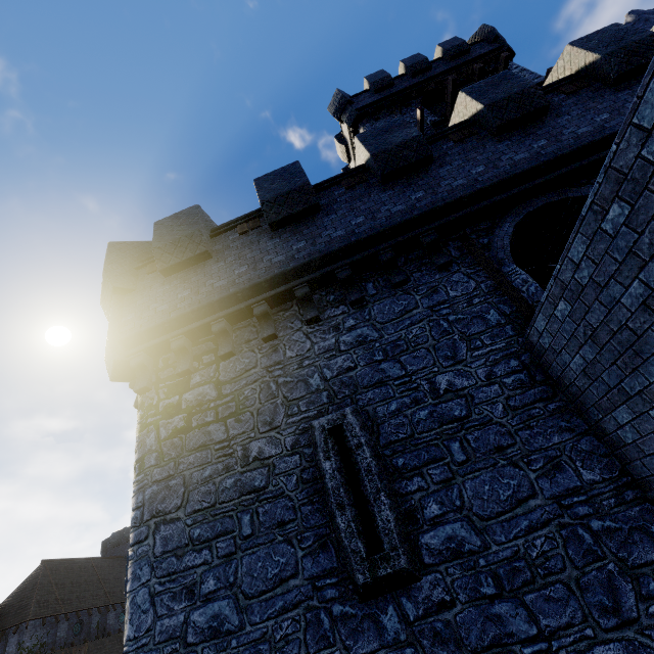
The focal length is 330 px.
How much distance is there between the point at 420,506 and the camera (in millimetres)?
4734

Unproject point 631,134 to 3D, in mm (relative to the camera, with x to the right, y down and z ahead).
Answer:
(2475, -1568, 2662)

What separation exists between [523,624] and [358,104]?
24.2 meters

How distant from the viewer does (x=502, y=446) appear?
4.88m

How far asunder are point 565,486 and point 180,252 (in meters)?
8.85

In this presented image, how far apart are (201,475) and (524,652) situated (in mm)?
5059

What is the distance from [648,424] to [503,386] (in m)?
1.82

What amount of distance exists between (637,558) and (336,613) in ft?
12.3

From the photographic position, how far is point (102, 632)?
3534 centimetres

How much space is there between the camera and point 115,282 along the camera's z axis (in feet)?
27.1

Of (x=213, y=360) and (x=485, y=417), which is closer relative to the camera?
(x=485, y=417)

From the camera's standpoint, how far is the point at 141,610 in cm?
493

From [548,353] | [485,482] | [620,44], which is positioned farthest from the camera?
[620,44]

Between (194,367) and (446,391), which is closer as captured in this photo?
(446,391)

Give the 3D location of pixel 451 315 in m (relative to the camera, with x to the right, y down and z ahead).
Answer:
(2.38, -0.23, 6.27)

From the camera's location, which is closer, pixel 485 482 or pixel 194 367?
pixel 485 482

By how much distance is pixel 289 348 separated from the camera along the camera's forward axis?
6.81 metres

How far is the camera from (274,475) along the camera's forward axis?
5500 mm

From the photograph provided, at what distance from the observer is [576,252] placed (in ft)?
12.1

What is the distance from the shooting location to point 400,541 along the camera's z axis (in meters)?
4.41

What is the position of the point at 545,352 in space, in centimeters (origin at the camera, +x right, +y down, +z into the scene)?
(338, 39, 506)

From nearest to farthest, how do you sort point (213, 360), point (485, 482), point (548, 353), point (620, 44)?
point (485, 482) < point (548, 353) < point (213, 360) < point (620, 44)

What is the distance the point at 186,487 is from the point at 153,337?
11.3 ft
